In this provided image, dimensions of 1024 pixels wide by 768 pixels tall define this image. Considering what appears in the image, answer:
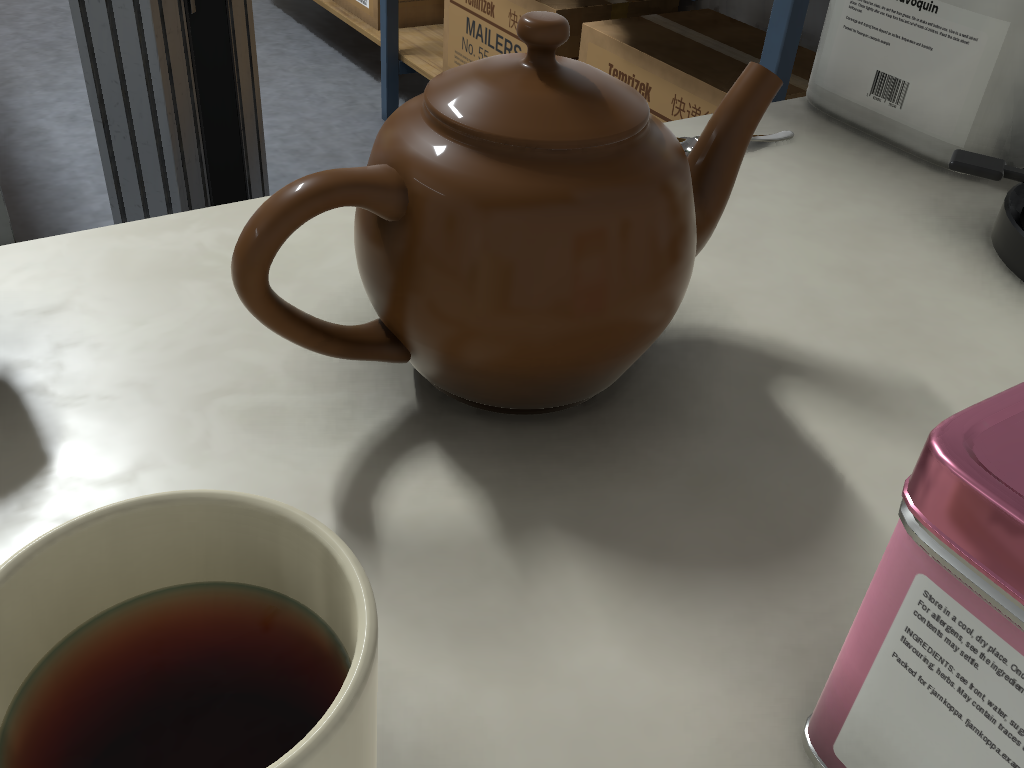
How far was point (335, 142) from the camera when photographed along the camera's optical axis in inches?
103.46

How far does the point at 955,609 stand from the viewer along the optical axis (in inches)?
8.35

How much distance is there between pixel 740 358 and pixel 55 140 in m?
2.543

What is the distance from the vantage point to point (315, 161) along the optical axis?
2518 mm

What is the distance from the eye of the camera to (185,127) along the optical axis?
1229 mm

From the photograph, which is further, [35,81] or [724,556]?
[35,81]

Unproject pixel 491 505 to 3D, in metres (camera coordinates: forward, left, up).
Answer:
(0.347, 0.008, -0.045)

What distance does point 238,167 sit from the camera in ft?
4.578

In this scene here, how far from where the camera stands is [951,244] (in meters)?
0.548

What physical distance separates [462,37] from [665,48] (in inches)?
28.51

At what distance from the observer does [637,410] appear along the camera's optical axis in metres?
0.400

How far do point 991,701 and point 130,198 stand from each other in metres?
1.269

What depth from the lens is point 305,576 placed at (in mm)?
212

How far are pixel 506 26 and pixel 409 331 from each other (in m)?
2.056

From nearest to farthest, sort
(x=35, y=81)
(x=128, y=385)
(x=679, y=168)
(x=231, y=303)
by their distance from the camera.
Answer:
(x=679, y=168) < (x=128, y=385) < (x=231, y=303) < (x=35, y=81)

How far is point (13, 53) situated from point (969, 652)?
3.467 meters

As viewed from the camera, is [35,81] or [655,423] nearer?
[655,423]

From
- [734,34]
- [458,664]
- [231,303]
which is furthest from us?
[734,34]

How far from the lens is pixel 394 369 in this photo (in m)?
0.411

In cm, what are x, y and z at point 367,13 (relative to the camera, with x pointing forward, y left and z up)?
(285.3, 44.0, 112.9)

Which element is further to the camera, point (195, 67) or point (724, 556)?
point (195, 67)

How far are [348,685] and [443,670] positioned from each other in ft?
0.401

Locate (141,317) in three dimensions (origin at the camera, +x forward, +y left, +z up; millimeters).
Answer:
(429, 170, 30)
